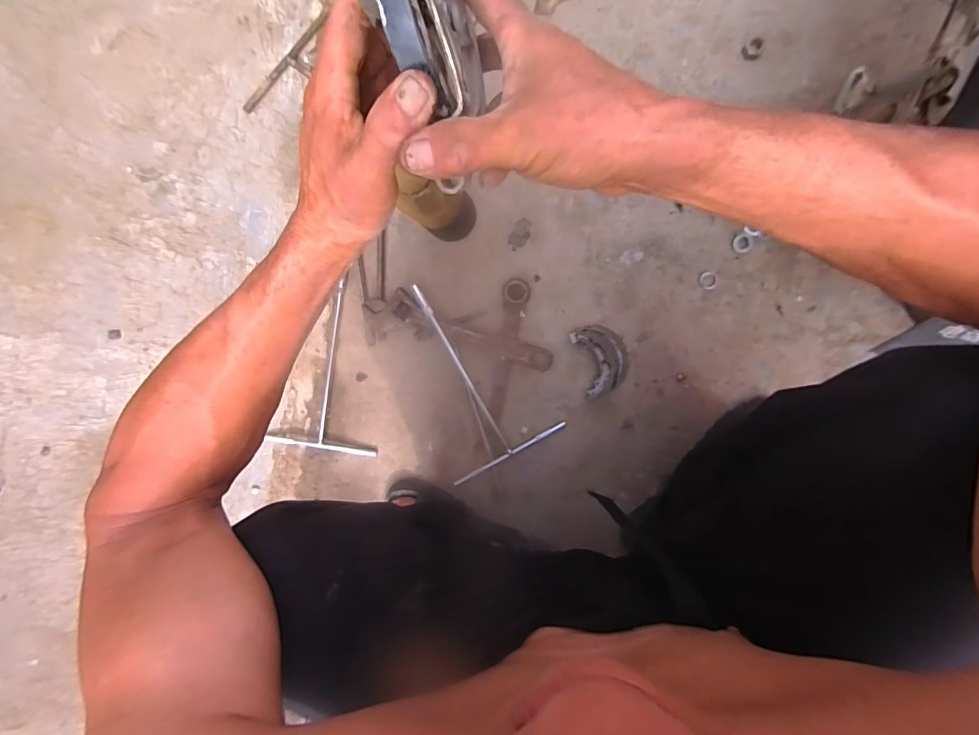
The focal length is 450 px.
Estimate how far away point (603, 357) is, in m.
0.617
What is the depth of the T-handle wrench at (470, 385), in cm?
67.2
